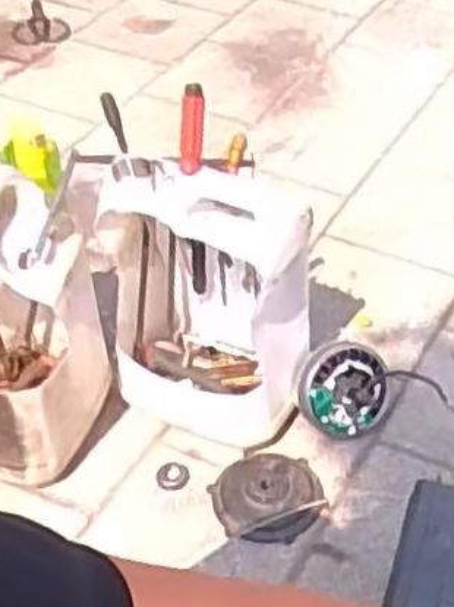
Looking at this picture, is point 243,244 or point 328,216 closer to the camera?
point 243,244

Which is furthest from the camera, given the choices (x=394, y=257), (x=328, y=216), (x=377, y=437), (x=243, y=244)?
(x=328, y=216)

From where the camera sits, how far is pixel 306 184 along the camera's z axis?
5.555ft

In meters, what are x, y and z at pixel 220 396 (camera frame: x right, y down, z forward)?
(-0.007, 0.114, 1.185)

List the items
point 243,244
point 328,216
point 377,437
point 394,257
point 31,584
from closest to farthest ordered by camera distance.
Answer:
1. point 31,584
2. point 243,244
3. point 377,437
4. point 394,257
5. point 328,216

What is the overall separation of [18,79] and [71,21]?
26.8cm

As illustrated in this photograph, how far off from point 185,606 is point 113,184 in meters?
0.796

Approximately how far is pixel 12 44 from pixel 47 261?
1037 millimetres

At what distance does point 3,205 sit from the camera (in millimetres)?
1110

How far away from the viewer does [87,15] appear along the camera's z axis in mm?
2058

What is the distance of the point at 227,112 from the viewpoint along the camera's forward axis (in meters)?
1.792

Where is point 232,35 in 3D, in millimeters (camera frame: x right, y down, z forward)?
(16, -527, 2000)

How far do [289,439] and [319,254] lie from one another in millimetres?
401

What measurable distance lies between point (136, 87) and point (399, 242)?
638 millimetres

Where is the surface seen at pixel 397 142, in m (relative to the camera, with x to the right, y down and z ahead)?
(0.288, -0.268, 1.640)

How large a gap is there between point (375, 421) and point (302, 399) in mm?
103

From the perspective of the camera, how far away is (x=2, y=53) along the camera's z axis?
6.423 feet

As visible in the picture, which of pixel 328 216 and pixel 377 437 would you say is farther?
pixel 328 216

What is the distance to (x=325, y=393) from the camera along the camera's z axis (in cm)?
118.7

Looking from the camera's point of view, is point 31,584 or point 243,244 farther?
point 243,244

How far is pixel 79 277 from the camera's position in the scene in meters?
1.113

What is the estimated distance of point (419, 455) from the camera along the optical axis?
1.191m

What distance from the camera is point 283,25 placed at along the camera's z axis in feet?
6.595
